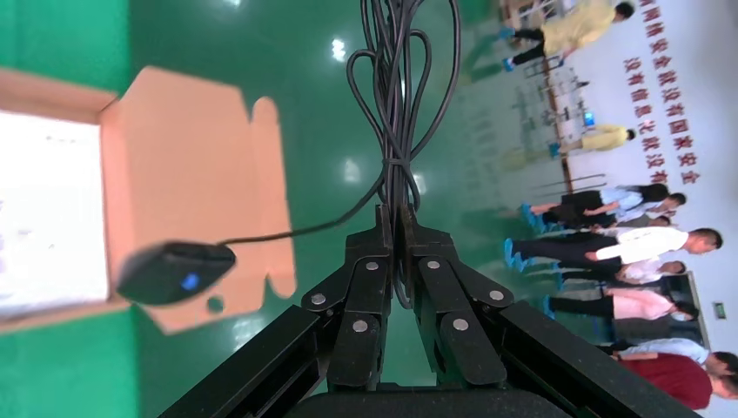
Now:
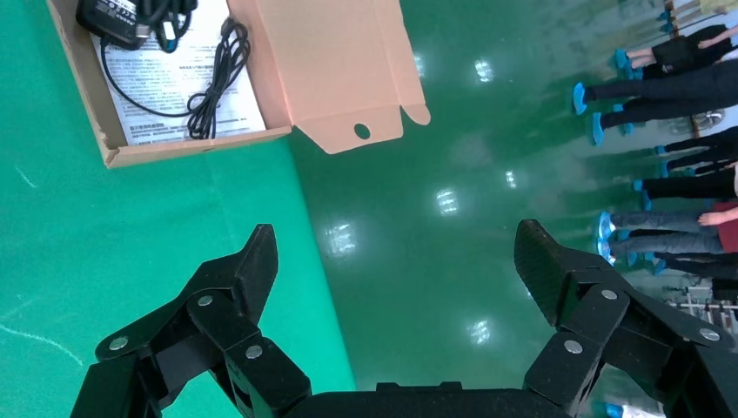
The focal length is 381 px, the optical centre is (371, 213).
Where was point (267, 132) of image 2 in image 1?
[103, 307]
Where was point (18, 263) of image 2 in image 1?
out of view
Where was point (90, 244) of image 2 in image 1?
out of view
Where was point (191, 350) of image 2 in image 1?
on the gripper
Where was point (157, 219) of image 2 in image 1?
out of view
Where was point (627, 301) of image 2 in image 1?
on the gripper
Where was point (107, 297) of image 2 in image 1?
out of view
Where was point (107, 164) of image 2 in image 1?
out of view
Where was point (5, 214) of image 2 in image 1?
out of view
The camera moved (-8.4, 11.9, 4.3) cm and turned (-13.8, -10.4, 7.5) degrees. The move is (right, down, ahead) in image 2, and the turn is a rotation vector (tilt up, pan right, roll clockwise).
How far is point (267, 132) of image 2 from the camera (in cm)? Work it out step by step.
In image 1: (103, 307)
Lens distortion: small
Corrected for the turn = (103, 307) rotated by (13.8, 10.4, -7.5) degrees = (209, 234)
Disparity in y = 234 - 132 = 102 px
Pixels from centre = 234 - 213 = 21 px
Depth = (focal length * move down - pixels from centre * move ahead) / disparity = (381 * 11.9 - 21 * 4.3) / 102 = (4533.9 - 90.3) / 102 = 4443.6 / 102 = 43.6 cm
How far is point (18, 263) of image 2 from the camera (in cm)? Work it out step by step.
In image 1: out of view, so can't triangulate
Depth ≈ 30.5 cm
